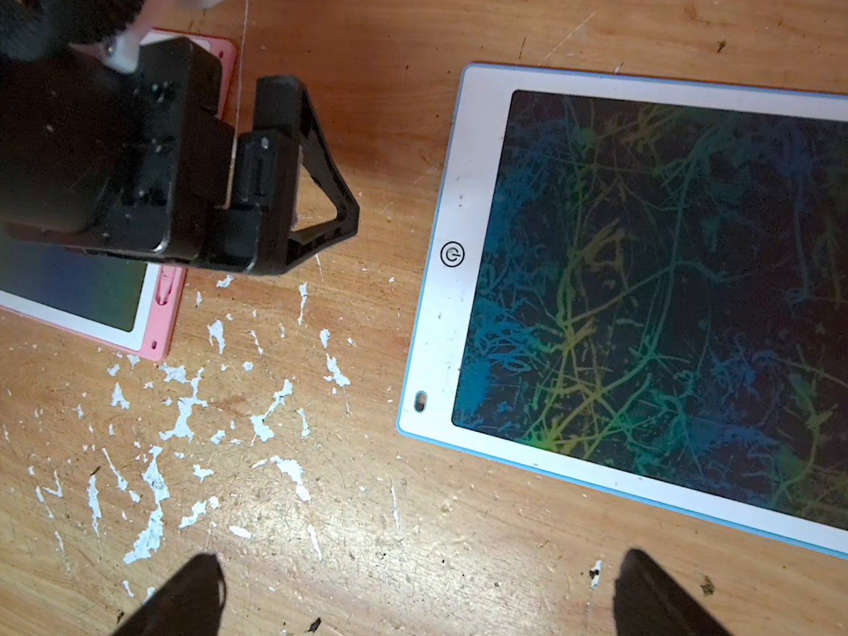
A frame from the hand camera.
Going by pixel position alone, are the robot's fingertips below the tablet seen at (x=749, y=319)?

yes

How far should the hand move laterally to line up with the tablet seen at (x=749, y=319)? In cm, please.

right 14.9 cm

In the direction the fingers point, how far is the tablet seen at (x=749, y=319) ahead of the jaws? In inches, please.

~5.0 in

